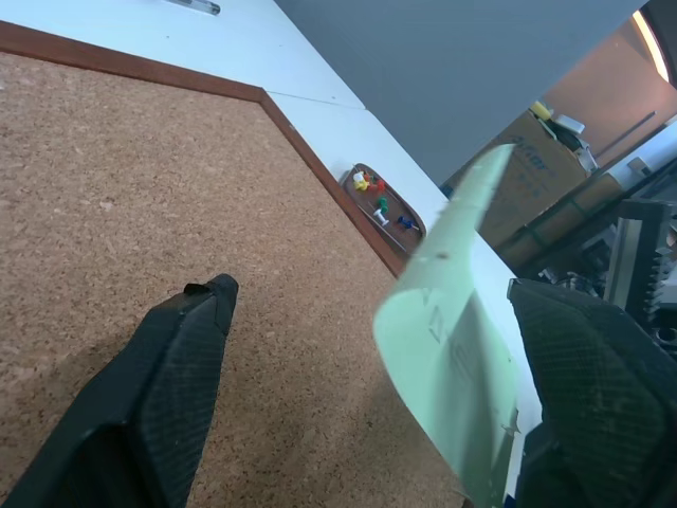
pixel (184,127) observed depth: 21.8 cm.
distance from camera to the green note @ (449,329): 10.1 cm.
depth reading for pixel (354,432): 16.5 cm.
depth at pixel (88,168): 15.5 cm.
pixel (83,79) rearward offset from pixel (71,320): 6.9 cm.
Euclidean pixel (278,227)–the green note @ (449,329): 13.8 cm.
